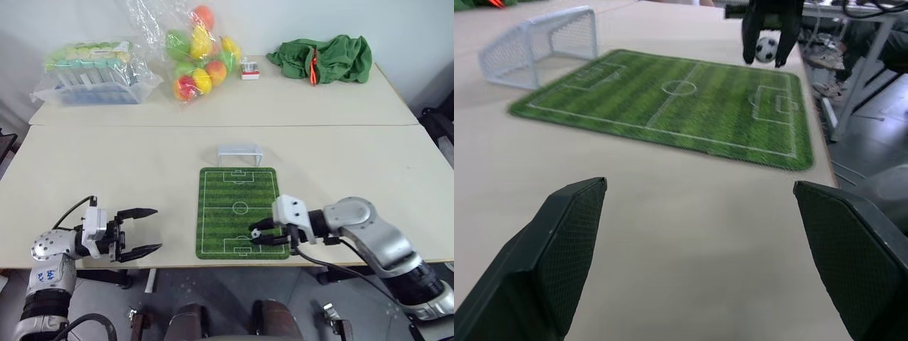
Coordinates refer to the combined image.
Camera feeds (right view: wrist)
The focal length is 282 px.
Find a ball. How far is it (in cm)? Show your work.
Pixel: (765, 49)
Endpoints: (764, 62), (769, 36)
Size in the image = √((769 - 764)² + (62 - 36)²) = 26 px
Real size ≈ 2.6 cm
Depth = focal length × real size / size in the image = 282 × 2.6 / 26 = 28.2 cm
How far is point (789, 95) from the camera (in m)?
0.268
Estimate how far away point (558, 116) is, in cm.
21.7
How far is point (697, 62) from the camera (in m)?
0.343
